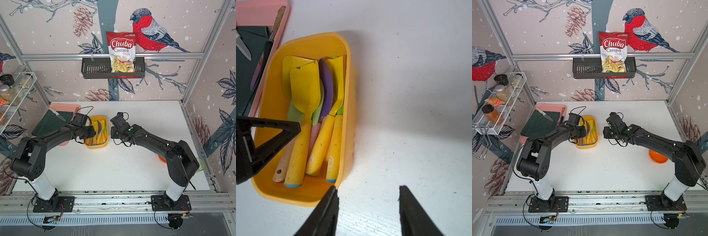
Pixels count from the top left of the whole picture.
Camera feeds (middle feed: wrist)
- the yellow shovel at (x=304, y=88) side-to-side offset from the gripper axis: Left by 11cm
- the wooden handle at (x=283, y=163) side relative to gripper (left/right): Left
- forward gap from the gripper tips along the gripper's pointing direction to the wooden handle at (x=283, y=163): 10cm
